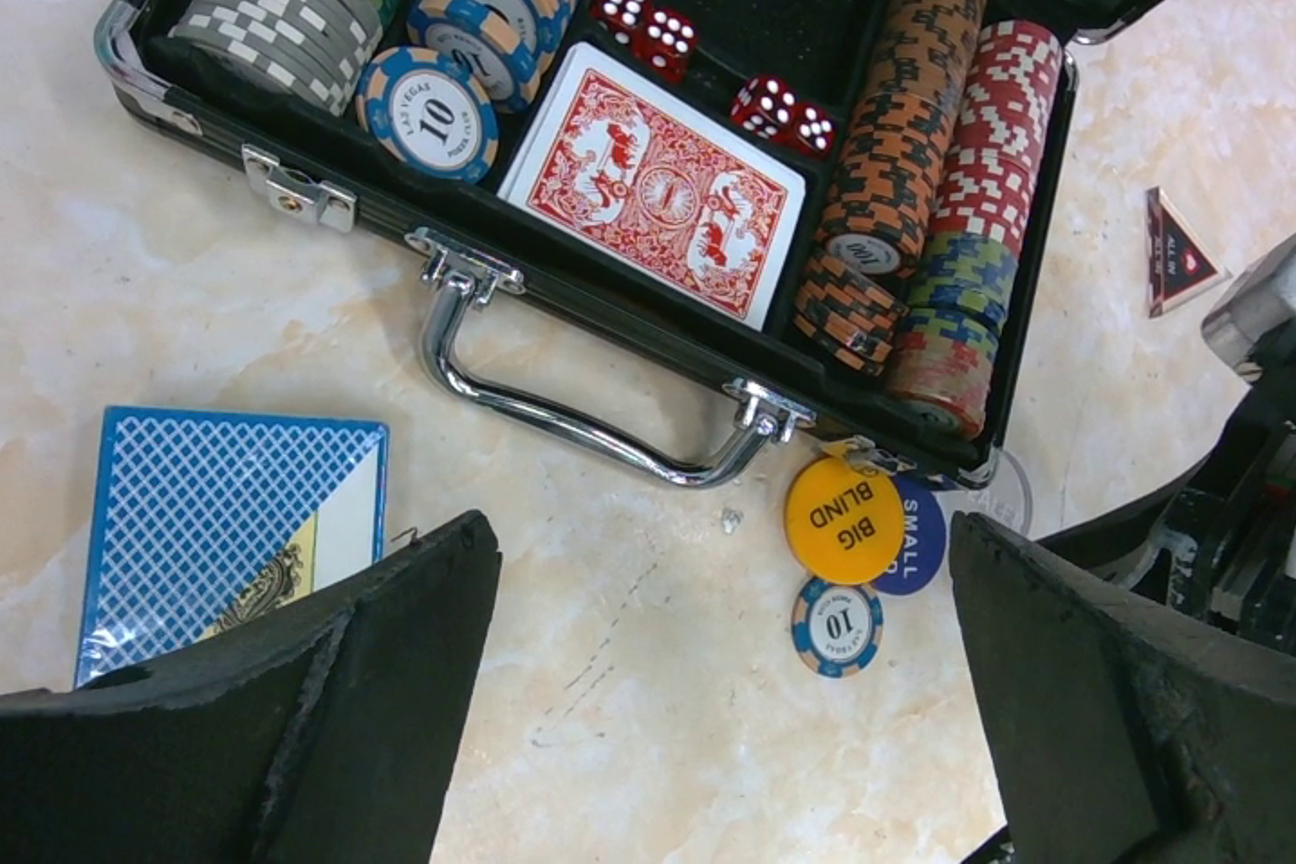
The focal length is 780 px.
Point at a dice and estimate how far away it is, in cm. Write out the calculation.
Position in the image: (764, 101)
Edges: (738, 93), (792, 119)
Size in pixels = √((792 - 738)² + (119 - 93)²) = 60 px
Actual size ≈ 2.1 cm
Distance from the camera = focal length × actual size / size in pixels = 780 × 2.1 / 60 = 27.3 cm
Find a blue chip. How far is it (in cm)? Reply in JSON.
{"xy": [919, 561], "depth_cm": 31.1}
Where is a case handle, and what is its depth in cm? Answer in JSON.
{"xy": [468, 276], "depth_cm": 21.8}
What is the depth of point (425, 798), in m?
0.114
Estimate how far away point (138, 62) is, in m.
0.186
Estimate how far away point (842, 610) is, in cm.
29.3
